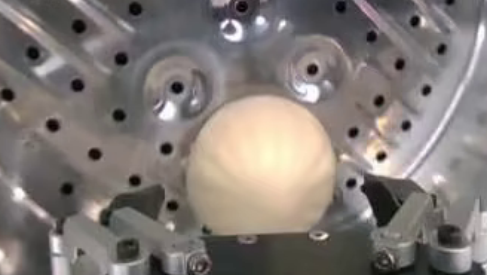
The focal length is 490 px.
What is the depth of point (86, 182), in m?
0.25
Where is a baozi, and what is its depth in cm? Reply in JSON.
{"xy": [259, 164], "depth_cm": 24.5}
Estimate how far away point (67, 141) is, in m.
0.24
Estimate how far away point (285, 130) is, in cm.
23.1
